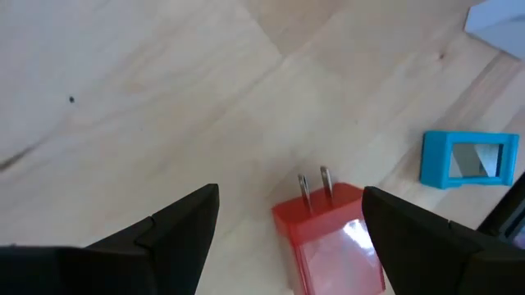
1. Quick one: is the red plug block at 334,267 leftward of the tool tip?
nope
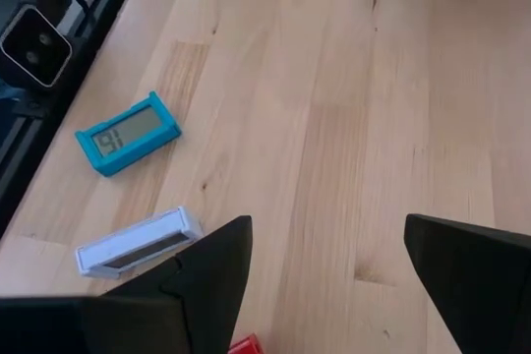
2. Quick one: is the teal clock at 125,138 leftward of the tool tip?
yep
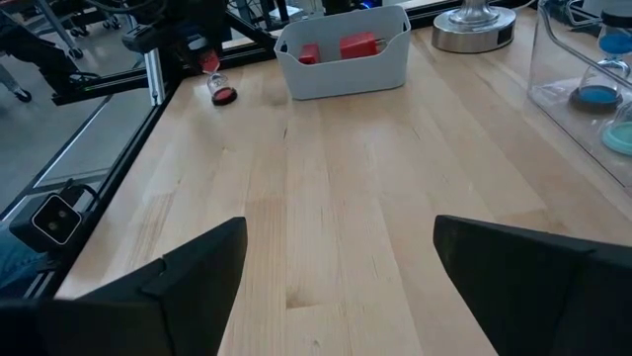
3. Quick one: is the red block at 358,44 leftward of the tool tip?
nope
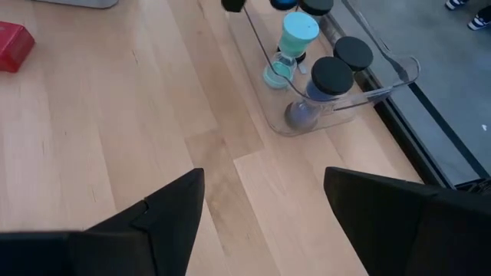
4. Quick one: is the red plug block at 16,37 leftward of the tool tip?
yep
